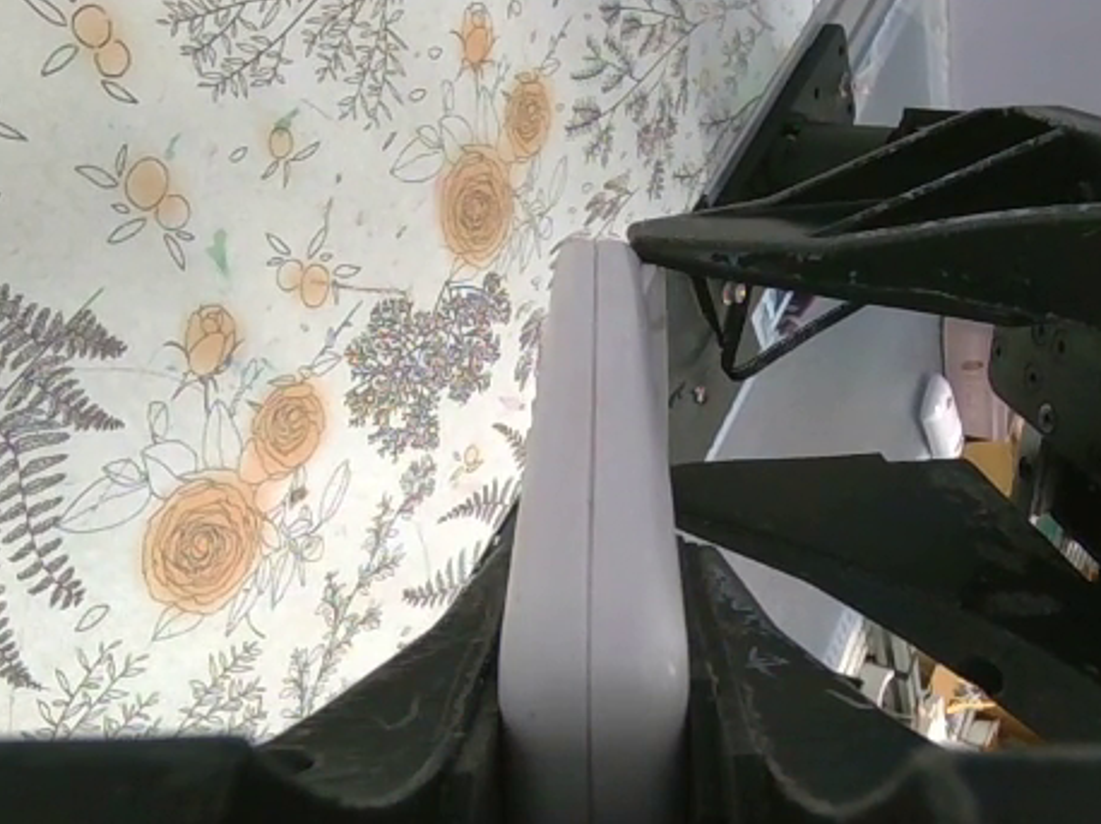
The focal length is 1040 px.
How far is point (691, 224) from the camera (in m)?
0.195
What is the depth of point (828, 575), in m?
0.195
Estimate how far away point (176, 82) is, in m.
0.252
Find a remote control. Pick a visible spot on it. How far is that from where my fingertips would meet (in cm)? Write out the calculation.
Where the fingertips would meet: at (617, 566), depth ≈ 14.9 cm
Remote control: at (587, 476), depth ≈ 11.1 cm
Ahead = object depth - fingertip depth = 11.1 - 14.9 = -3.8 cm
Right of the fingertips ≈ -0.3 cm
Down from the fingertips ≈ -1.4 cm
Distance = √(ahead² + right² + down²) = √((-3.8)² + (-0.3)² + (-1.4)²) = 4.1 cm
